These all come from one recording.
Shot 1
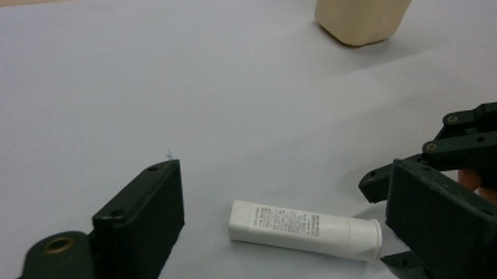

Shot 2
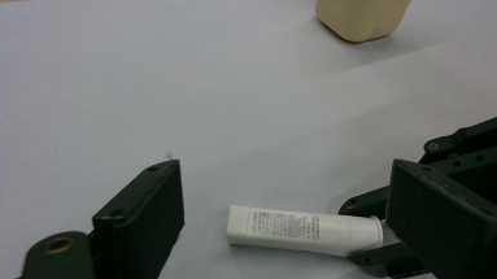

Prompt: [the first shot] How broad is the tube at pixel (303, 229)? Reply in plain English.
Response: I'd estimate 23 millimeters.

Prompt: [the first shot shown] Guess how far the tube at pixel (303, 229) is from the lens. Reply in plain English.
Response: The depth is 164 millimeters.

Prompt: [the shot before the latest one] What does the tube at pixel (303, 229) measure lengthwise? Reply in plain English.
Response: About 89 millimeters, I think.

